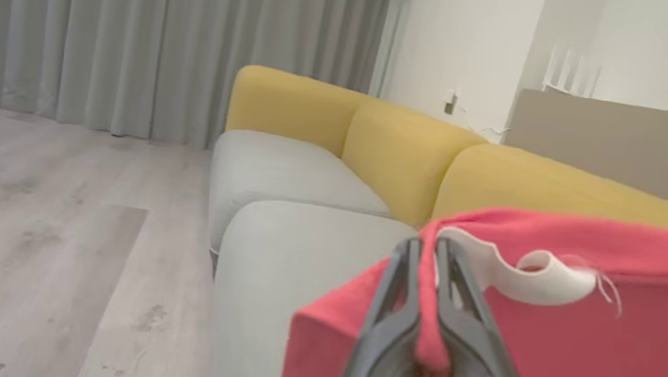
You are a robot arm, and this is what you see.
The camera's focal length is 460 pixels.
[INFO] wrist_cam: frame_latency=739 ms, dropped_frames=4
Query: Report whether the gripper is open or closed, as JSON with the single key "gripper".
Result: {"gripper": "closed"}
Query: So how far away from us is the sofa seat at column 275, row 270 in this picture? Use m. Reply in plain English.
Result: From the viewpoint of this photo, the sofa seat at column 275, row 270 is 0.92 m away.
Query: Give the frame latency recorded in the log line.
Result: 739 ms
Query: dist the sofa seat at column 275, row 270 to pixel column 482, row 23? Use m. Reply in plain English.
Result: Measured in 3D, the distance from the sofa seat at column 275, row 270 to pixel column 482, row 23 is 1.64 m.
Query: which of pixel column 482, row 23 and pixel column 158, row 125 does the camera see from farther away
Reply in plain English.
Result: Of pixel column 482, row 23 and pixel column 158, row 125, the camera is farther from pixel column 158, row 125.
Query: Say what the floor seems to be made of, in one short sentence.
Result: It seems to be made of pale wood or wood-look planks.
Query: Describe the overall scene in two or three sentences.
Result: A gripper holds a piece of pinkish-red fabric with a white strip along its edge, in front of a sofa with grey seats and a yellow back. The room has a pale wood-look floor, long grey curtains and white walls.
